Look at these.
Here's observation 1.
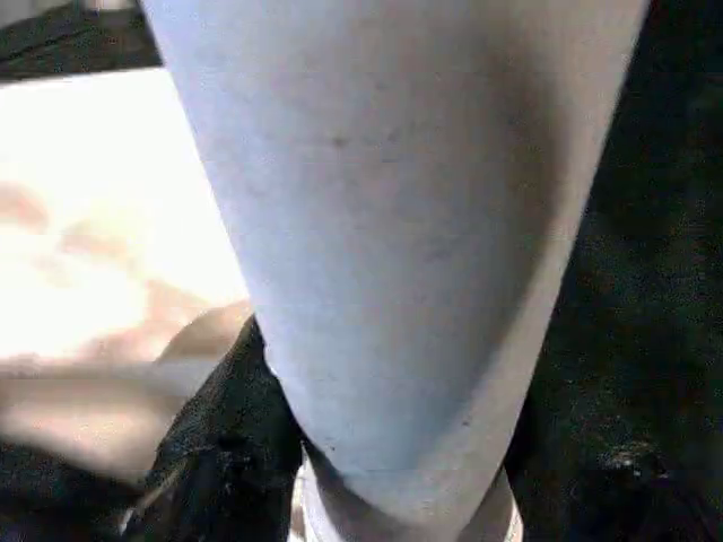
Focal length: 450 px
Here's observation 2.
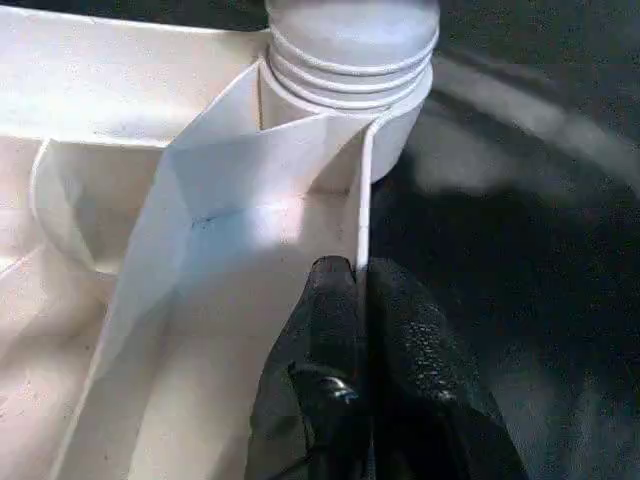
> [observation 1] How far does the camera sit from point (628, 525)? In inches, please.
2.3 inches
